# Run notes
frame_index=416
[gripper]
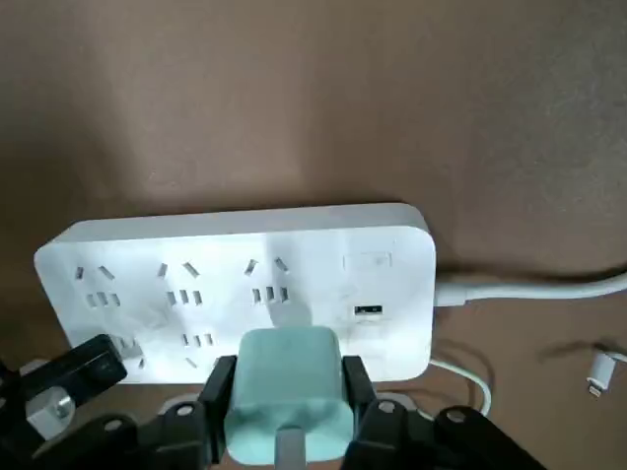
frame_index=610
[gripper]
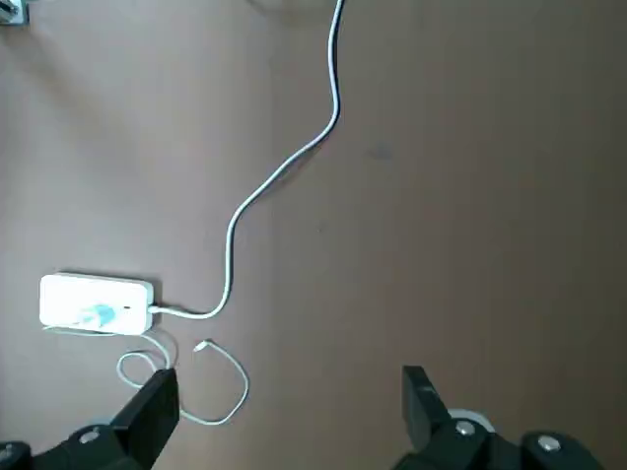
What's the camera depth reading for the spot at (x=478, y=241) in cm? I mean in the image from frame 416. 18.8 cm
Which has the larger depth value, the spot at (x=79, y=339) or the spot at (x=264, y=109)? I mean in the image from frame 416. the spot at (x=79, y=339)
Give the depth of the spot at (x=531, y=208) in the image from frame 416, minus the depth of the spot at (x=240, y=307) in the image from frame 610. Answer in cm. -47.1 cm
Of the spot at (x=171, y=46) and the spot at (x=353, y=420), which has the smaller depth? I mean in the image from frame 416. the spot at (x=353, y=420)
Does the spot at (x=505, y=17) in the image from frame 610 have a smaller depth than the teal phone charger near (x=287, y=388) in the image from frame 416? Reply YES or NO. NO
